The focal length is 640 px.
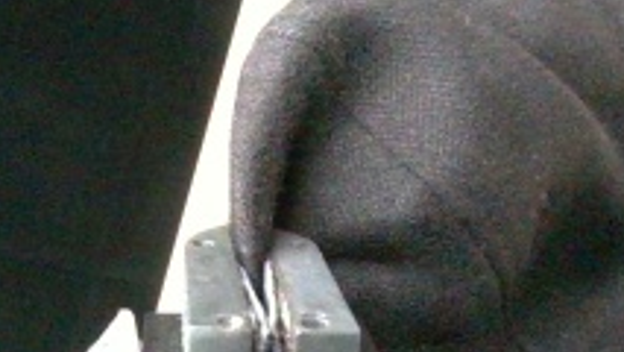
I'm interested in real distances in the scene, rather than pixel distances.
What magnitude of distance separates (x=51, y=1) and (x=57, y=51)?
0.283 feet

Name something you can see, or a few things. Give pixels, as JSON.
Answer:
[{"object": "cap", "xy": [476, 162]}]

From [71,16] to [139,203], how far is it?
389 mm

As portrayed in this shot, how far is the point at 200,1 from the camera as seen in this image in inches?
50.78

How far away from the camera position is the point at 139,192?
1.276 meters

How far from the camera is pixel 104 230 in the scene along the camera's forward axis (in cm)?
124.2

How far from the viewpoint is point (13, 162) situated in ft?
3.629

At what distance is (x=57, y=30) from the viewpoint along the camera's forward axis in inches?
44.08

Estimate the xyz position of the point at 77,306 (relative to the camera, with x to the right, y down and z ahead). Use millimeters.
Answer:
(-480, 267, 1235)

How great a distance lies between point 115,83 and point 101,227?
28.7 centimetres

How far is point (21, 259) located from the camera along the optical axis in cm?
114.6

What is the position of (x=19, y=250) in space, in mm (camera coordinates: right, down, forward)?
(-559, 140, 1138)

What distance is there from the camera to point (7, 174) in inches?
43.41

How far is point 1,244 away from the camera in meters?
1.114

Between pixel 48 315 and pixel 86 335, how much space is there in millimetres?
100
